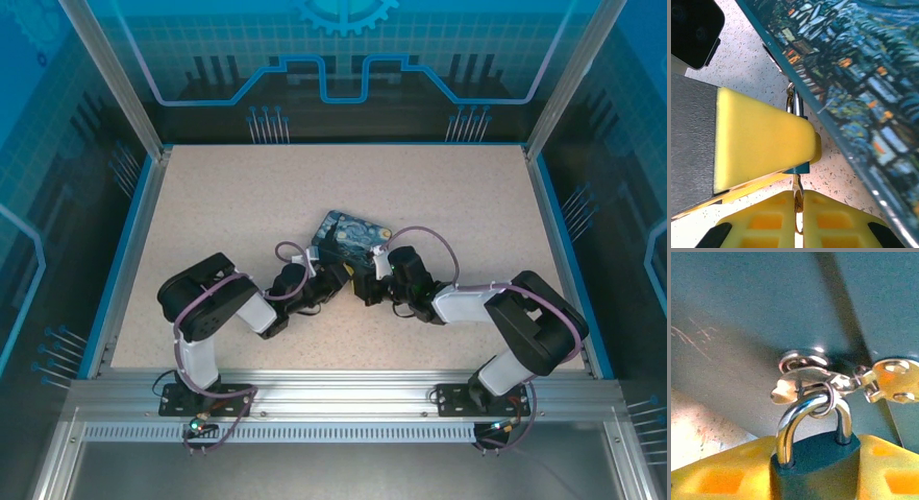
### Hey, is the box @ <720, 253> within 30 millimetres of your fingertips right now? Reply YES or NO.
NO

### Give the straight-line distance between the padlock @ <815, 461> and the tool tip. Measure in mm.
roughly 18 millimetres

